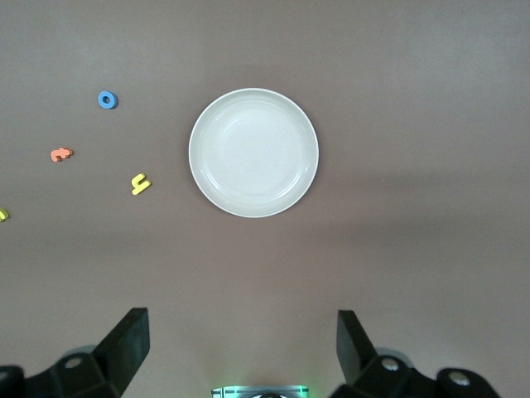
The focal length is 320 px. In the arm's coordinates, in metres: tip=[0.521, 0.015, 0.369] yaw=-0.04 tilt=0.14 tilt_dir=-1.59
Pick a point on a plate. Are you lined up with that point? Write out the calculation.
Plate: at (252, 149)
Where the gripper would land: (256, 178)
Error right in the image ≈ -0.005 m
Error up in the image ≈ 0.047 m
Image right, in the arm's axes = (cos(yaw), sin(yaw)) = (cos(-0.04), sin(-0.04)) = (0.999, -0.040)
Image up, in the arm's axes = (-sin(yaw), cos(yaw)) = (0.040, 0.999)
Move = error right × image right + error up × image up = -0.005 × (0.999, -0.040) + 0.047 × (0.040, 0.999) = (-0.003, 0.047) m
Goal = tip + move = (0.521, 0.015) + (-0.003, 0.047) = (0.518, 0.062) m
Distance to move = √((-0.003)² + 0.047²) = 0.047 m
Lined up (within 0.02 m)? 0.047 ≥ 0.02, so no
